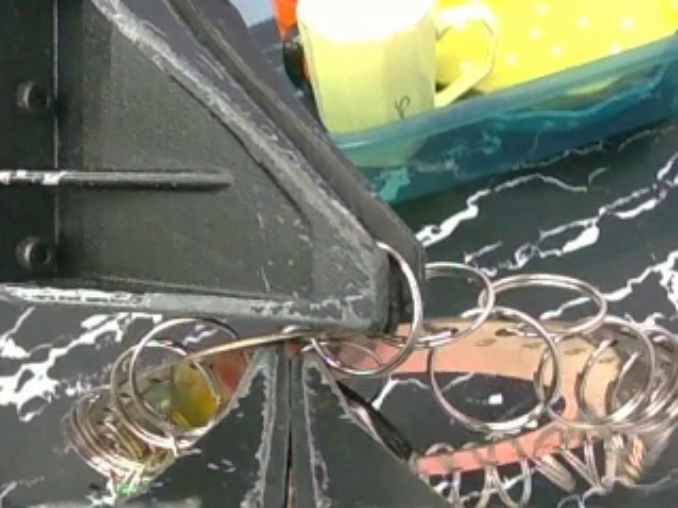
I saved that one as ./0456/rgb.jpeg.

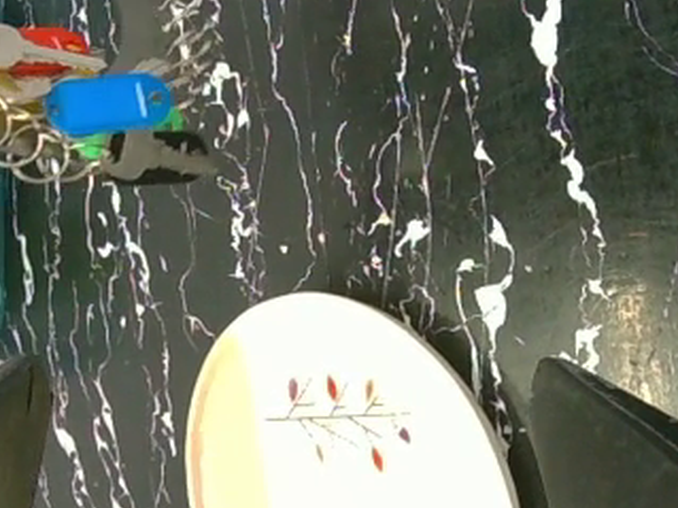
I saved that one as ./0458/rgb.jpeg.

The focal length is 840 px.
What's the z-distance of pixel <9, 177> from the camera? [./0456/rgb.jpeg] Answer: 15.3 cm
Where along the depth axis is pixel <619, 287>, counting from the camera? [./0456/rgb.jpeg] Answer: 47.3 cm
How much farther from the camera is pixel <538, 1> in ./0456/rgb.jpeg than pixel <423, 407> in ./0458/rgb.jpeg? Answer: 25.3 cm
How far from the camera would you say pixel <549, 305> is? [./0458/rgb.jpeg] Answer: 32.9 cm
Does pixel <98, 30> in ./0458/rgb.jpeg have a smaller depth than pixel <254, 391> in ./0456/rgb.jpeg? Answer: no
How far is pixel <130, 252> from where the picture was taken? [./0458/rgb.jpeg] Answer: 51.3 cm
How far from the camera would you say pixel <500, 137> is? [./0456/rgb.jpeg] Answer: 51.5 cm
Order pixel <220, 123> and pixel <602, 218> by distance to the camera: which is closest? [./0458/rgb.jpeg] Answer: pixel <602, 218>
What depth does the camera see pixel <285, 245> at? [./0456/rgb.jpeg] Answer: 13.8 cm
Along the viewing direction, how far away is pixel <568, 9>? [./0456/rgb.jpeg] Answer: 60.1 cm
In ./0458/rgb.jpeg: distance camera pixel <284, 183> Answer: 42.1 cm
